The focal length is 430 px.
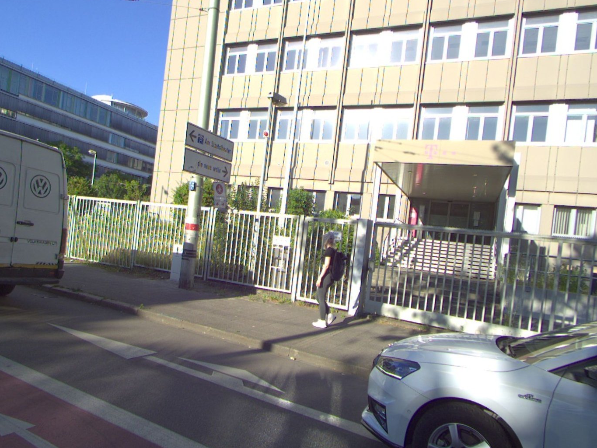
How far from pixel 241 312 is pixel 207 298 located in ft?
4.39

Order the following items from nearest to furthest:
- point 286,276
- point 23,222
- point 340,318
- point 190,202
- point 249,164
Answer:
point 23,222 → point 340,318 → point 286,276 → point 190,202 → point 249,164

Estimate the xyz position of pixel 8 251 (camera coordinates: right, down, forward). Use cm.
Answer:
(-418, 38, 587)

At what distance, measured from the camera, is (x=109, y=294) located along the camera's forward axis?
844 centimetres

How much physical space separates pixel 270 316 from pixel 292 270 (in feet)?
6.69

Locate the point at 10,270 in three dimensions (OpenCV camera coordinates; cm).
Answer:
(-415, 64, 585)

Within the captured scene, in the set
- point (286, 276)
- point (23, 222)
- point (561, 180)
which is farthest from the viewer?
point (561, 180)

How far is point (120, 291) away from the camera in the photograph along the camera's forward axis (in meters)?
8.84

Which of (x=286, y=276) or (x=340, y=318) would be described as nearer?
(x=340, y=318)

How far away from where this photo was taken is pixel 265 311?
8.65m

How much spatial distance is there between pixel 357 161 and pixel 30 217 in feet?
75.3

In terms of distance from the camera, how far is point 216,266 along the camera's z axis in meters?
11.2

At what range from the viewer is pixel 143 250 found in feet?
40.9

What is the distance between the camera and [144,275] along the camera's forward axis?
454 inches

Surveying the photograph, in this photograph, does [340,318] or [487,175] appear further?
[487,175]

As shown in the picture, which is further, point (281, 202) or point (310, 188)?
point (310, 188)

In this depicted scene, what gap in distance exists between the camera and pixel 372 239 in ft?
30.6

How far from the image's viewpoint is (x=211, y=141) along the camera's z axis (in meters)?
10.2

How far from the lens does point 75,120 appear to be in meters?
70.1

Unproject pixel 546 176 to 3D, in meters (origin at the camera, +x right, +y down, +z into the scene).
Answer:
(12.83, -2.36, 23.88)

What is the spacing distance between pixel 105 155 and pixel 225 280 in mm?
75251

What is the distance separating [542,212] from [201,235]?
1976 cm

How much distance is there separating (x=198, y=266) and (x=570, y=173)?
20.8 metres
